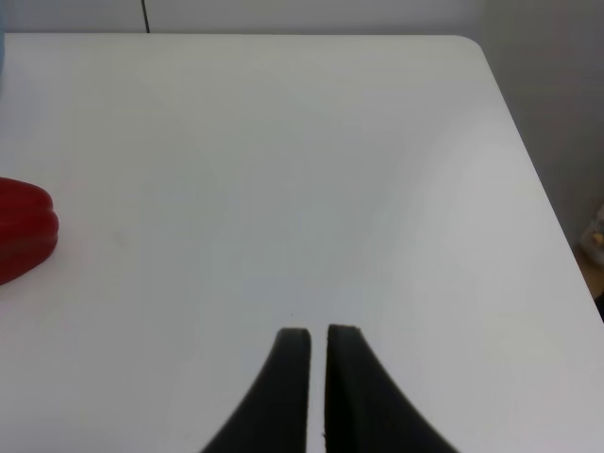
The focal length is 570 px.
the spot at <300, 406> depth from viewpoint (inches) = 3
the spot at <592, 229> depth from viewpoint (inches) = 44
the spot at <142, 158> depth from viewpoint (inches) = 21
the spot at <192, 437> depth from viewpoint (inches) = 15
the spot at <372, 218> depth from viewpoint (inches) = 20
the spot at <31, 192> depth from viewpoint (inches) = 18
